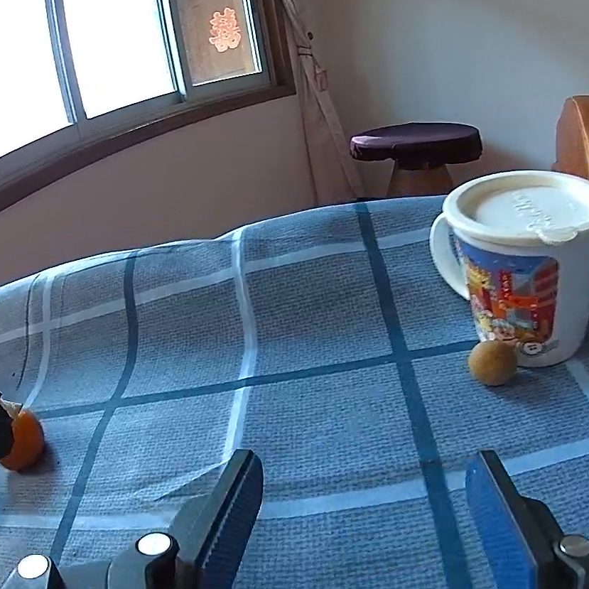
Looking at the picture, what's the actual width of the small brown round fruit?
That'd be about 29 millimeters.
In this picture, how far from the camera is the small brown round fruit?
Roughly 241 millimeters.
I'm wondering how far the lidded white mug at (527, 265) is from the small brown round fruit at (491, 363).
roughly 63 millimeters
